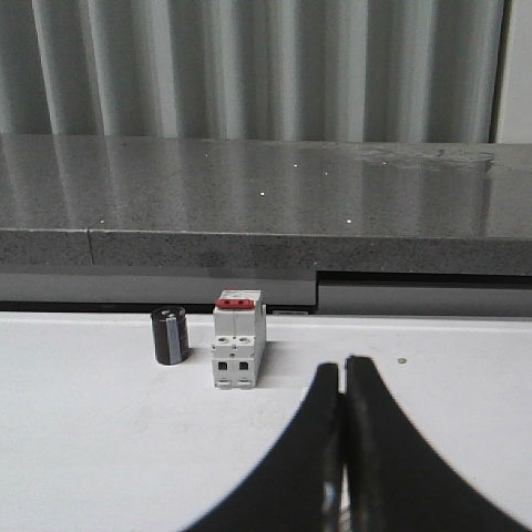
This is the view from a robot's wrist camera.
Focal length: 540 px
Aligning the TCP with the dark cylinder requires a shift to the left.
The camera sees the dark cylinder at a depth of forty-eight centimetres.
